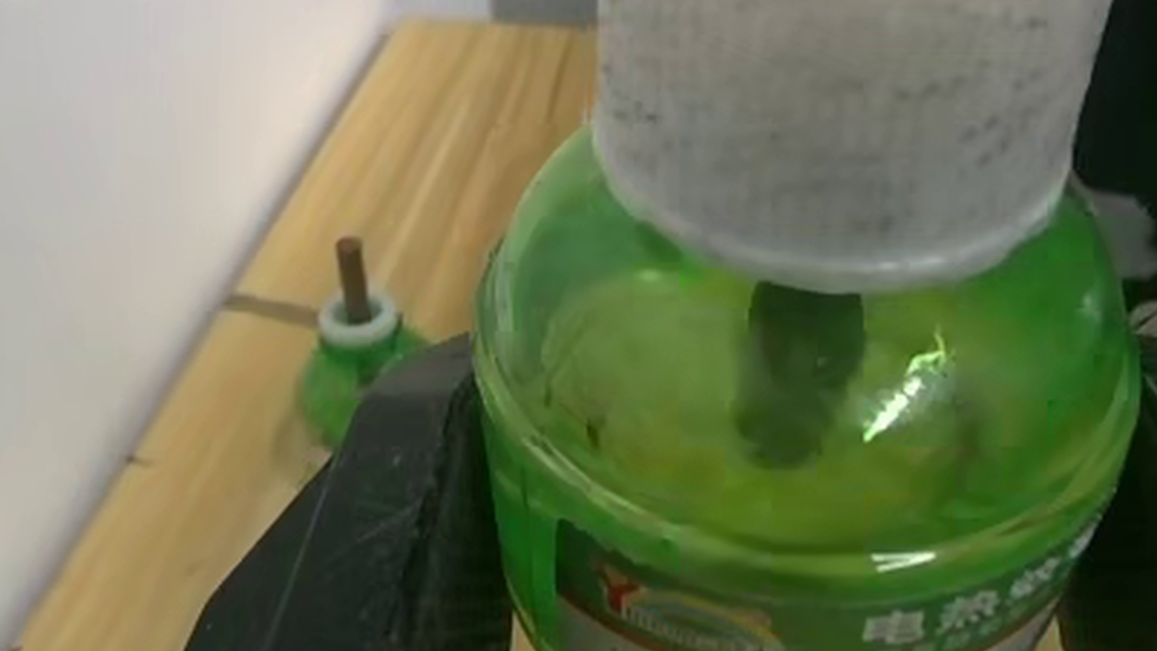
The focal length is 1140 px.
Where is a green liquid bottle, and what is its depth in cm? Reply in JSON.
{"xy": [798, 514], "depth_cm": 6.1}
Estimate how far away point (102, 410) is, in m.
0.33
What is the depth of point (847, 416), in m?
0.06
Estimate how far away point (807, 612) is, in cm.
6.2
